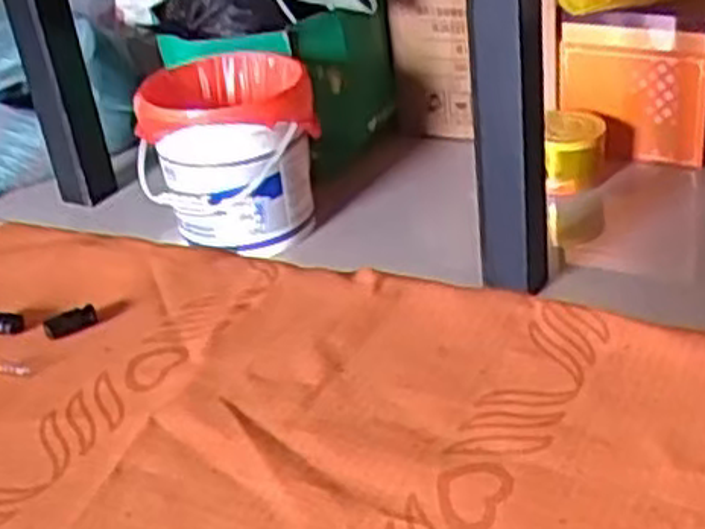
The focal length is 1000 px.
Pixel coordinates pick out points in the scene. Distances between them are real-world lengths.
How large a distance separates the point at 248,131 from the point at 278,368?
100.7 cm

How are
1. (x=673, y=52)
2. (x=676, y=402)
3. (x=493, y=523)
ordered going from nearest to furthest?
1. (x=493, y=523)
2. (x=676, y=402)
3. (x=673, y=52)

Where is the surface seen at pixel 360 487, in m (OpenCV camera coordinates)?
(0.003, 0.088, 0.393)

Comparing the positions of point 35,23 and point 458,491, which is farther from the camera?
point 35,23

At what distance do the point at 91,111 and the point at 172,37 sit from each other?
0.213 m

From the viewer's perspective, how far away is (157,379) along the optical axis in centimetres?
47.5

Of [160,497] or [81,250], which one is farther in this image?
[81,250]

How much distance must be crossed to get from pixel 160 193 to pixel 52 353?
106.0 centimetres

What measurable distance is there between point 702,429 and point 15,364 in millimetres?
323

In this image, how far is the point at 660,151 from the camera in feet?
5.699

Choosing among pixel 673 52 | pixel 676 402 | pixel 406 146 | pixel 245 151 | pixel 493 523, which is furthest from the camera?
pixel 406 146

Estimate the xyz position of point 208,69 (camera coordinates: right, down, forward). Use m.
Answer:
(-0.227, -0.309, 1.586)

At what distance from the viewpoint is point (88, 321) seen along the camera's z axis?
0.522 metres

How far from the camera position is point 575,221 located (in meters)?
1.642

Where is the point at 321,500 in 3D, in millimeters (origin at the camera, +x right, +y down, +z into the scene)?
(-12, 92, 388)

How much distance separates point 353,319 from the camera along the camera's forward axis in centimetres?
49.0

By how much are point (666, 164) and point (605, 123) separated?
136mm

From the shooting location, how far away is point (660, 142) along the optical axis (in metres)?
1.730

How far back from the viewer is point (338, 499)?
0.388m

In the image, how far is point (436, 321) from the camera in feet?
1.595

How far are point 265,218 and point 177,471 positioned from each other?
44.79 inches

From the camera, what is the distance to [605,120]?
170.7 cm

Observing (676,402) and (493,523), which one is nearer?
(493,523)
